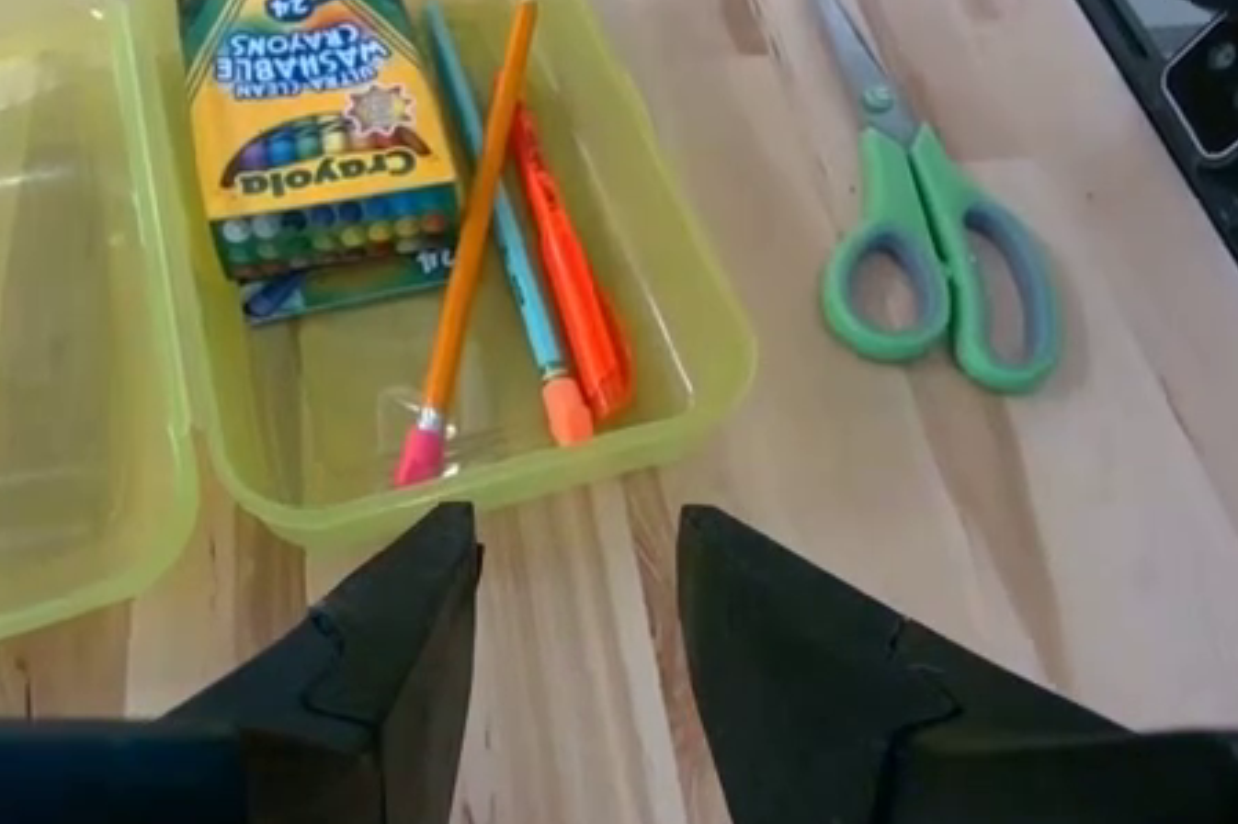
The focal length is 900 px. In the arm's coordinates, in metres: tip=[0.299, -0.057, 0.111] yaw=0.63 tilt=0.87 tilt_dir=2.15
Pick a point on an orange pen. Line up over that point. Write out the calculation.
Orange pen: at (569, 304)
Spot straight below the gripper: (529, 719)
Gap right in the picture ~ 0.013 m
Gap up in the picture ~ 0.113 m
Picture right, in the arm's axes = (cos(yaw), sin(yaw)) = (cos(0.63), sin(0.63)) = (0.808, 0.589)
Picture up, in the arm's axes = (-sin(yaw), cos(yaw)) = (-0.589, 0.808)
Move = gap right * picture right + gap up * picture up = 0.013 * (0.808, 0.589) + 0.113 * (-0.589, 0.808) = (-0.056, 0.099) m
Target = tip + move = (0.299, -0.057) + (-0.056, 0.099) = (0.243, 0.042) m
Distance to move = sqrt((-0.056)**2 + 0.099**2) = 0.114 m
Lined up before moving (within 0.02 m)? 0.114 >= 0.02, so no
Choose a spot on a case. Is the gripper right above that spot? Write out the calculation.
Case: at (346, 400)
Spot straight below the gripper: (529, 719)
Gap right in the picture ~ -0.050 m
Gap up in the picture ~ 0.085 m
Picture right, in the arm's axes = (cos(yaw), sin(yaw)) = (cos(0.63), sin(0.63)) = (0.808, 0.589)
Picture up, in the arm's axes = (-sin(yaw), cos(yaw)) = (-0.589, 0.808)
Move = gap right * picture right + gap up * picture up = -0.050 * (0.808, 0.589) + 0.085 * (-0.589, 0.808) = (-0.090, 0.039) m
Target = tip + move = (0.299, -0.057) + (-0.090, 0.039) = (0.209, -0.018) m
Distance to move = sqrt((-0.090)**2 + 0.039**2) = 0.098 m
Lined up (within 0.02 m)? 0.098 >= 0.02, so no
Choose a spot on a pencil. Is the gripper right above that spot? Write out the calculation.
Pencil: at (481, 219)
Spot straight below the gripper: (529, 719)
Gap right in the picture ~ -0.013 m
Gap up in the picture ~ 0.140 m
Picture right, in the arm's axes = (cos(yaw), sin(yaw)) = (cos(0.63), sin(0.63)) = (0.808, 0.589)
Picture up, in the arm's axes = (-sin(yaw), cos(yaw)) = (-0.589, 0.808)
Move = gap right * picture right + gap up * picture up = -0.013 * (0.808, 0.589) + 0.140 * (-0.589, 0.808) = (-0.093, 0.105) m
Target = tip + move = (0.299, -0.057) + (-0.093, 0.105) = (0.206, 0.048) m
Distance to move = sqrt((-0.093)**2 + 0.105**2) = 0.140 m
Lined up (within 0.02 m)? 0.140 >= 0.02, so no
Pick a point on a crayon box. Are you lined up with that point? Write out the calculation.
Crayon box: at (312, 139)
Spot straight below the gripper: (529, 719)
Gap right in the picture ~ -0.063 m
Gap up in the picture ~ 0.157 m
Picture right, in the arm's axes = (cos(yaw), sin(yaw)) = (cos(0.63), sin(0.63)) = (0.808, 0.589)
Picture up, in the arm's axes = (-sin(yaw), cos(yaw)) = (-0.589, 0.808)
Move = gap right * picture right + gap up * picture up = -0.063 * (0.808, 0.589) + 0.157 * (-0.589, 0.808) = (-0.143, 0.090) m
Target = tip + move = (0.299, -0.057) + (-0.143, 0.090) = (0.156, 0.033) m
Distance to move = sqrt((-0.143)**2 + 0.090**2) = 0.169 m
Lined up (within 0.02 m)? 0.169 >= 0.02, so no
